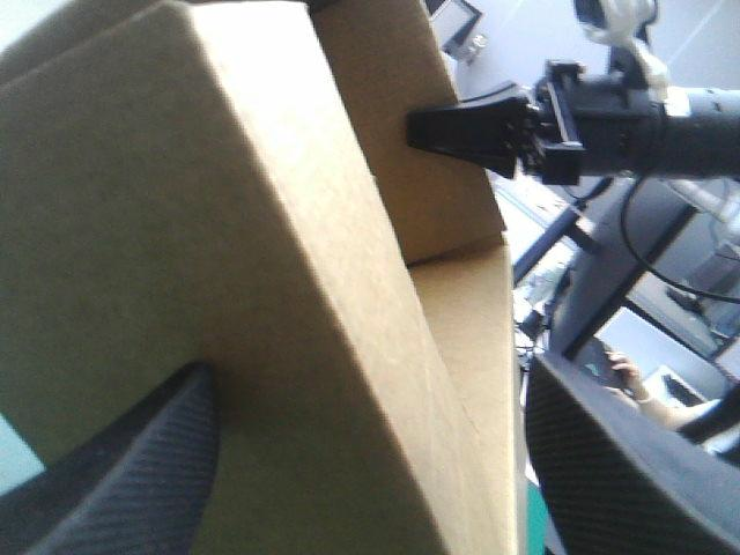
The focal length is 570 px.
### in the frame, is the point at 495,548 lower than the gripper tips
yes

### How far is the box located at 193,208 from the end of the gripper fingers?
53 millimetres

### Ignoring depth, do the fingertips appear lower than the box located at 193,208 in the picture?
yes

